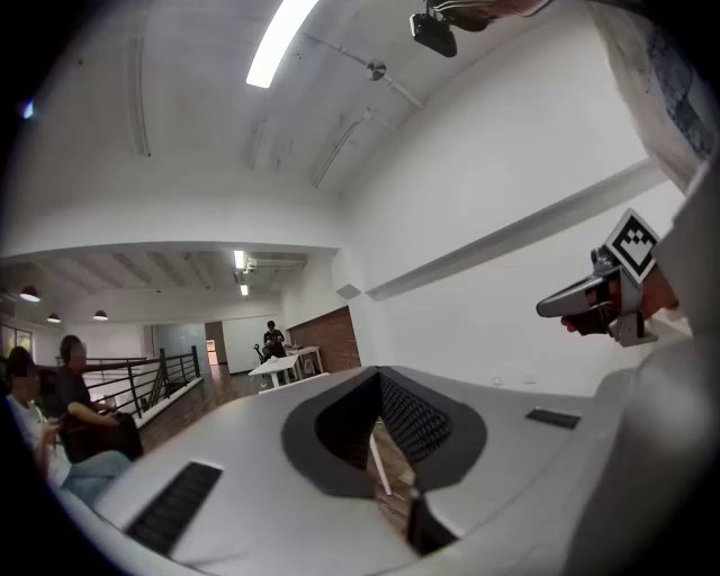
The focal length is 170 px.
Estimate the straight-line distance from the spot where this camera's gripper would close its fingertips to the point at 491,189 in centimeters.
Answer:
141.0

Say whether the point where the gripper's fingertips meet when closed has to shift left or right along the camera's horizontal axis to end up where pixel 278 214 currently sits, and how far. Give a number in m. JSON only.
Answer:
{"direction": "left", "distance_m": 0.985}

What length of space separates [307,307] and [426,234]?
313.8cm

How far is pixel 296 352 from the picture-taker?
3.242 m

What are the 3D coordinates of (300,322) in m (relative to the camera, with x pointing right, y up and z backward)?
(-1.598, -0.929, -4.129)

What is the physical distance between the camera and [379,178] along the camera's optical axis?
1.753 metres

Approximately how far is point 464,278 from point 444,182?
813 millimetres

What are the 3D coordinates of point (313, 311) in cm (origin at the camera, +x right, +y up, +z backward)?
(-106.6, -53.3, -349.1)

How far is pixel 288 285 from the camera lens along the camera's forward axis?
193.06 inches

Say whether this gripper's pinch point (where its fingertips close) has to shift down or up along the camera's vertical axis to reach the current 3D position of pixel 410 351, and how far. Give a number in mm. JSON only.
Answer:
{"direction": "down", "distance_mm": 674}

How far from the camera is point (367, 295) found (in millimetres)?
2066

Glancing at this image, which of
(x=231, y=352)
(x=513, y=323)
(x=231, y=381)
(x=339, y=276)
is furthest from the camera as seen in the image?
(x=231, y=352)

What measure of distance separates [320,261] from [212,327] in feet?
15.884

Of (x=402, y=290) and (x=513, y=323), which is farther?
(x=402, y=290)

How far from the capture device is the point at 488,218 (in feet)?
3.216

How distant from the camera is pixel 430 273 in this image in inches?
61.55

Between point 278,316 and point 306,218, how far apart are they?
4.639 metres

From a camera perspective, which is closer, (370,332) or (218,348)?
(370,332)

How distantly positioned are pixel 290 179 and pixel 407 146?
1502mm

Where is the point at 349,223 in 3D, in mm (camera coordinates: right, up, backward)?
(-196, 861, -2243)

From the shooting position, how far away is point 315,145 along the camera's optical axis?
5.491 ft

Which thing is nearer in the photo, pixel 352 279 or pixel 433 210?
pixel 433 210

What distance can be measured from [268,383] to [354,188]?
14.260ft

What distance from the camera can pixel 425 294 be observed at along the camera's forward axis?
1.611 m

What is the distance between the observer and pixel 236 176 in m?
1.499

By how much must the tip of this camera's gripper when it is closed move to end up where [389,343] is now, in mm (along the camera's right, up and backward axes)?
(313, -657, -1899)

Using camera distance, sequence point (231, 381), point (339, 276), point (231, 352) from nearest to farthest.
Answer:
point (339, 276) → point (231, 381) → point (231, 352)
